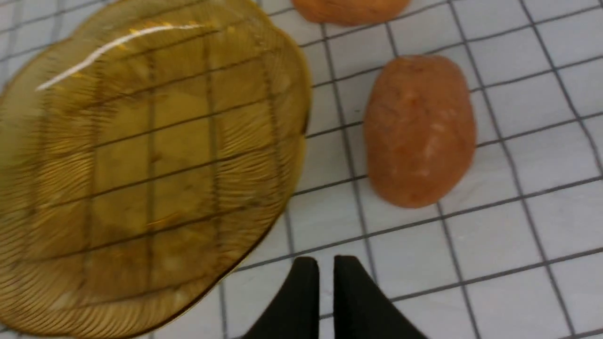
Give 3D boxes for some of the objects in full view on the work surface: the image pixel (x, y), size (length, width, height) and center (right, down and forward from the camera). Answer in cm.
- orange potato: [419, 127], [8.3, 5.9, 5.9], [7.0, -1.7, 25.4] cm

